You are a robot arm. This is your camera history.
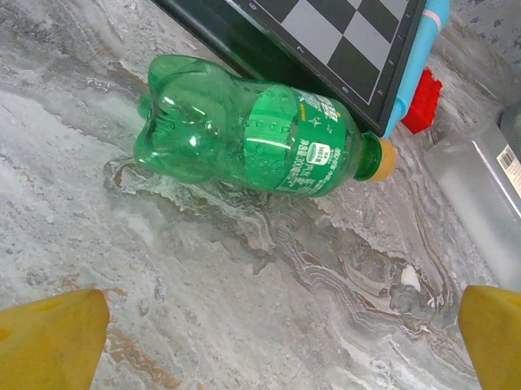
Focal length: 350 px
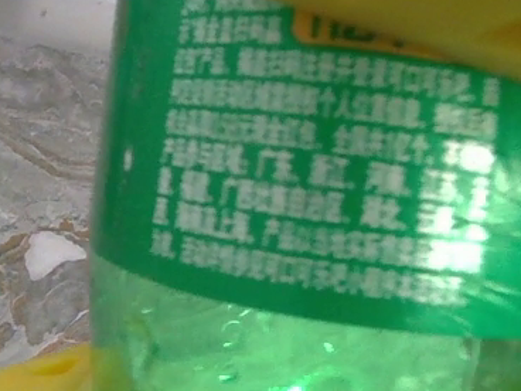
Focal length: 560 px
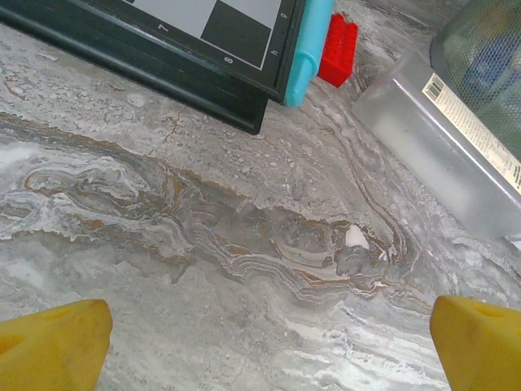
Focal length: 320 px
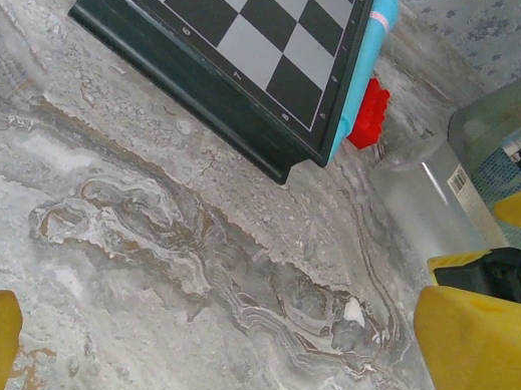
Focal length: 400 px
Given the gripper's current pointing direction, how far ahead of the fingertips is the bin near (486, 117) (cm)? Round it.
To be level with the bin near (486, 117), the gripper must still advance 33cm.
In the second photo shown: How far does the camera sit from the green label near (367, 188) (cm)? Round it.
The depth of the green label near (367, 188) is 5cm.
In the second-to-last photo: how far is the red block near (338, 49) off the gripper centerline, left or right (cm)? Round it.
Lining my fingers up with the red block near (338, 49) takes a sideways move of 6cm right.
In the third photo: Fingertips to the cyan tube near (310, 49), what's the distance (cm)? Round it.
Distance from the claw tips to the cyan tube near (310, 49) is estimated at 21cm.
